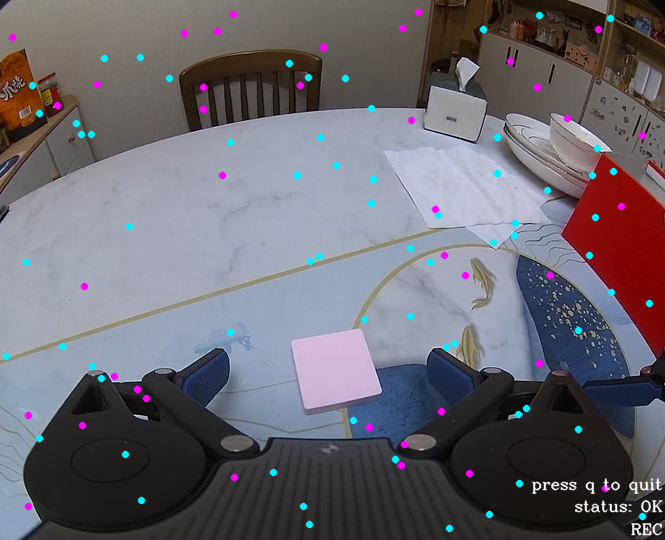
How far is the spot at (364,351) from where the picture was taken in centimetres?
16.8
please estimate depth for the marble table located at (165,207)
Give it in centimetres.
26.6
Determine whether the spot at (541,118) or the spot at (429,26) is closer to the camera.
spot at (429,26)
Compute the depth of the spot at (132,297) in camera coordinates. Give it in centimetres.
19.5
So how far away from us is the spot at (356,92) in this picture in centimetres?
105.4
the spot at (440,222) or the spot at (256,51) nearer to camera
spot at (440,222)
